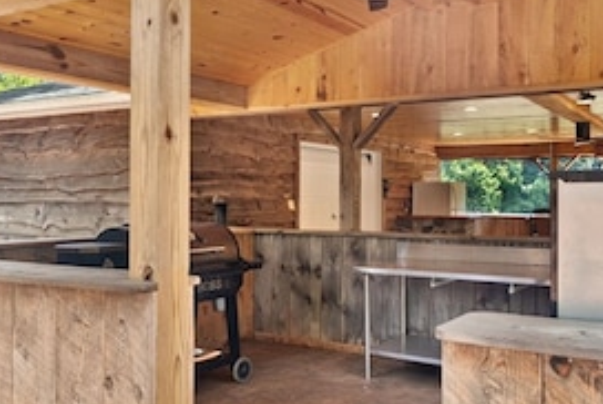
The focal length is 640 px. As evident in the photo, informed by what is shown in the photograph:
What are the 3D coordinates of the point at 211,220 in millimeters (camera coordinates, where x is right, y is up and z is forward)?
(-886, -195, 6614)

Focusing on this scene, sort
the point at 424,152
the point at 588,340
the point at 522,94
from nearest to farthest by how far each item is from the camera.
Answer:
the point at 588,340
the point at 522,94
the point at 424,152

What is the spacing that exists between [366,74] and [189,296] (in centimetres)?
328

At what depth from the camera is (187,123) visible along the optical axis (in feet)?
7.55

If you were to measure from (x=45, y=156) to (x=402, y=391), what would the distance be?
528 centimetres

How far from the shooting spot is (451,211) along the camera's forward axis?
10641 millimetres

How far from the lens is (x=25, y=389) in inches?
100

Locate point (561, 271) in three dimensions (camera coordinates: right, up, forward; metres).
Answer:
(0.67, -0.18, 1.57)

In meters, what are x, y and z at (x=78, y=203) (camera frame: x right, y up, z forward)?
(-2.42, -0.01, 7.29)

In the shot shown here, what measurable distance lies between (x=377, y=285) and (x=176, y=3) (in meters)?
3.49

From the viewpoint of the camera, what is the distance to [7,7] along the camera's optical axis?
9.42 feet

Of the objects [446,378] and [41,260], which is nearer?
[446,378]

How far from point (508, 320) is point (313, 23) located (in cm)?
372

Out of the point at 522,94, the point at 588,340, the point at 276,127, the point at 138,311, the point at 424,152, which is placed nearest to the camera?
the point at 588,340

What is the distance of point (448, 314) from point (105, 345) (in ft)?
10.5

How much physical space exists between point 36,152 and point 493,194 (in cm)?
1891

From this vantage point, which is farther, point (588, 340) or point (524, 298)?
point (524, 298)

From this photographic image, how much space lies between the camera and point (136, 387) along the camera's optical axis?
2.20 meters

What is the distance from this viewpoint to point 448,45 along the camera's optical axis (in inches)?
188

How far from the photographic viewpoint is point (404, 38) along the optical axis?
16.3 ft

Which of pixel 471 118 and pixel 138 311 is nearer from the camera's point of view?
pixel 138 311

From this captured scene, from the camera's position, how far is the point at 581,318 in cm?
153

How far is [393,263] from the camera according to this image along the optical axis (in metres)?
5.18
